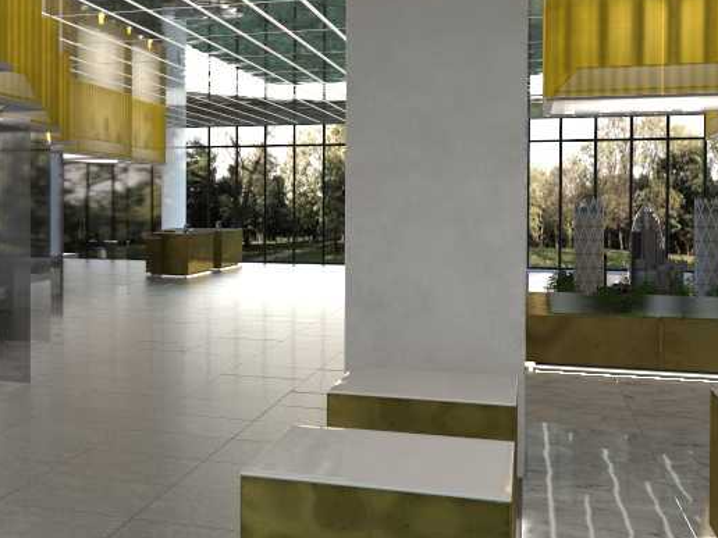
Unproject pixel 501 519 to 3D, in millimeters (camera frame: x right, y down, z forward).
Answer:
(622, 1189, 6253)

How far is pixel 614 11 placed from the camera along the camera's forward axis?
19.7 meters

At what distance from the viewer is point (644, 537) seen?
34.2 ft

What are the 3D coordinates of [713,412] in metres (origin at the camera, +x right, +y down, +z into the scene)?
(2.51, 1.07, 10.41)

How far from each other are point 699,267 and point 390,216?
37.2ft

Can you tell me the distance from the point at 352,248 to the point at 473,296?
1.18 metres

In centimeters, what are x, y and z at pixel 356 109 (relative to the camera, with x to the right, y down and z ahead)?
(-3, -158, 1230)

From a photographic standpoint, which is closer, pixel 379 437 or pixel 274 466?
pixel 274 466

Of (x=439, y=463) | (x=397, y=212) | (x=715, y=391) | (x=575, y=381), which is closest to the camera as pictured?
(x=439, y=463)

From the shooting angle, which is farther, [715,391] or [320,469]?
[715,391]

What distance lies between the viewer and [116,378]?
17157mm

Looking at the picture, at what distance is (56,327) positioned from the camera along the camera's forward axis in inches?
935

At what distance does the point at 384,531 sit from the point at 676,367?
14.5 metres

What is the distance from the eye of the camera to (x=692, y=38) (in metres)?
19.6

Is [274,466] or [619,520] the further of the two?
[619,520]

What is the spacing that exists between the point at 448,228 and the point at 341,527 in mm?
6222

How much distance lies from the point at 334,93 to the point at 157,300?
1009 cm

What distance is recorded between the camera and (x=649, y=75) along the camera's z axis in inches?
775

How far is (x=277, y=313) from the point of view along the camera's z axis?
28.5 m

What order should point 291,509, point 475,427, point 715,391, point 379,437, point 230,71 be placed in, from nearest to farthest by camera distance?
1. point 291,509
2. point 379,437
3. point 475,427
4. point 715,391
5. point 230,71

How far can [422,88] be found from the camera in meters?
12.2

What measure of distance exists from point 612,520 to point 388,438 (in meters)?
3.86

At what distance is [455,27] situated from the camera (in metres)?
12.2
